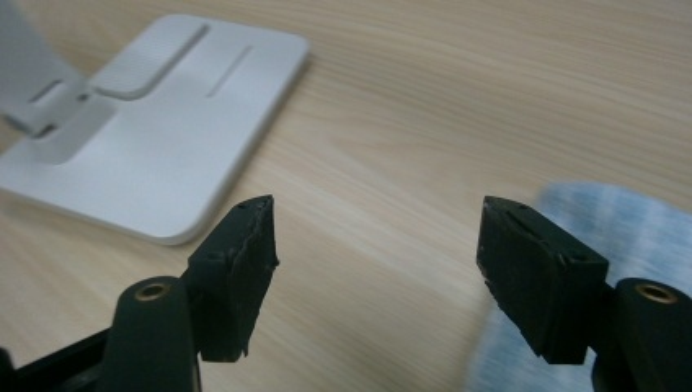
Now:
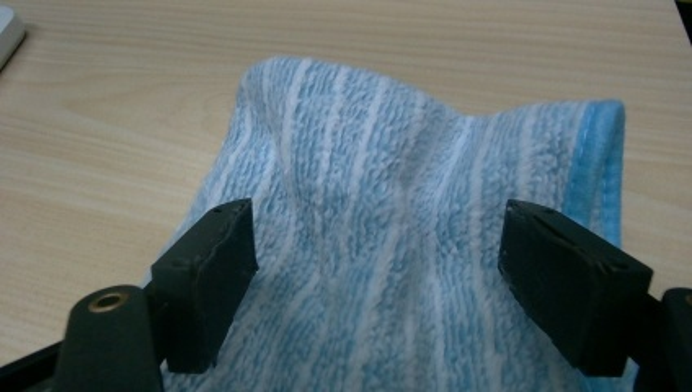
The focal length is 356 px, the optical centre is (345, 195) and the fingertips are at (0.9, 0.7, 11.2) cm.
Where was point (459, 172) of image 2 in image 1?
out of view
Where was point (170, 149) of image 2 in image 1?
[437, 216]
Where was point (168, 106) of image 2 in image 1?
[430, 170]
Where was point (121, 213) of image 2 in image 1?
[396, 268]
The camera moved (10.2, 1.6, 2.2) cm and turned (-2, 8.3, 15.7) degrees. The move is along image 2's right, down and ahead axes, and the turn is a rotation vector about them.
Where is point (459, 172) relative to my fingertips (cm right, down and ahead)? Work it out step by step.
Match in image 1: out of view, so can't triangulate
Estimated depth: about 10.0 cm
Right of the camera = (x - centre x) * depth / focal length = (459 - 345) * 10.0 / 356 = 3.2 cm
Down from the camera = (y - centre y) * depth / focal length = (172 - 195) * 10.0 / 356 = -0.6 cm
From the fingertips = (right, down, depth) - fingertips = (3.2, -0.6, 10.0) - (0.9, 0.7, 11.2) = (2.3, -1.3, -1.2) cm
Between the fingers? maybe
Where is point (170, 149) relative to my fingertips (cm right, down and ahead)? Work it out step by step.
Match in image 1: (437, 216)
Lens distortion: small
With the camera's turn undone = (437, 216) rotated by (2, -8.3, -15.7) degrees = (385, 185)
Shift in x = 385 - 170 = 215 px
Pixels from centre = 385 - 345 = 40 px
Depth = (focal length * move right - pixels from centre * move ahead) / shift = (356 * 10.2 - 40 * 2.2) / 215 = (3631.2 - 88) / 215 = 3543.2 / 215 = 16.5 cm
Right of the camera = (x - centre x) * depth / focal length = (170 - 345) * 16.5 / 356 = -8.1 cm
Down from the camera = (y - centre y) * depth / focal length = (149 - 195) * 16.5 / 356 = -2.1 cm
From the fingertips = (right, down, depth) - fingertips = (-8.1, -2.1, 16.5) - (0.9, 0.7, 11.2) = (-9.0, -2.8, 5.3) cm
Between the fingers? no
